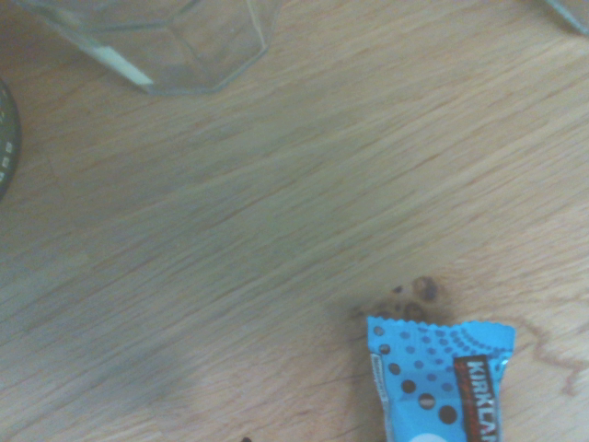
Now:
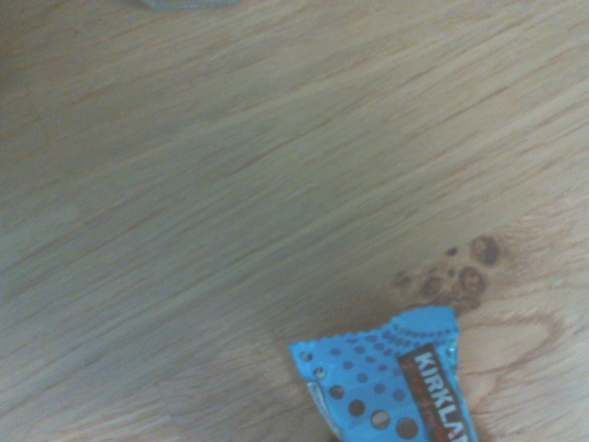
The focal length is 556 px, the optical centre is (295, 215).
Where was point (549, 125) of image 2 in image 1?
[474, 184]
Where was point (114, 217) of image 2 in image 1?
[117, 263]
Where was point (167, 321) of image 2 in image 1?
[160, 350]
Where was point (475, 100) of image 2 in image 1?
[413, 165]
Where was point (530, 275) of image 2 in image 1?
[462, 309]
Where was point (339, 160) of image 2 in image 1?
[303, 214]
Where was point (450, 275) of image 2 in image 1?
[397, 310]
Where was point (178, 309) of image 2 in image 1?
[168, 340]
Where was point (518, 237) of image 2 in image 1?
[451, 277]
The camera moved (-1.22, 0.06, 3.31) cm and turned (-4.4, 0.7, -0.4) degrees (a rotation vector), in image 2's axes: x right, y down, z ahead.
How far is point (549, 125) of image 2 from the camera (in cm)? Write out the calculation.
Same point in image 1: (474, 184)
Lens distortion: small
Without the rotation = (474, 184) rotated by (4.4, -0.7, 0.4) degrees = (468, 142)
Disparity in x = 468 - 549 = -81 px
Pixels from centre = 468 - 295 = 173 px
Depth = (focal length * move right - pixels from centre * move ahead) / disparity = (556 * (-1.22) - 173 * 3.31) / (-81) = (-678.32 - 572.63) / (-81) = -1250.95 / (-81) = 15.4 cm
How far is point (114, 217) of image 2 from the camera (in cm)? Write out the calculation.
Same point in image 1: (117, 263)
Lens distortion: small
Without the rotation = (117, 263) rotated by (4.4, -0.7, 0.4) degrees = (110, 219)
Disparity in x = 110 - 114 = -4 px, too small to triangulate
Estimated depth: about 16.3 cm
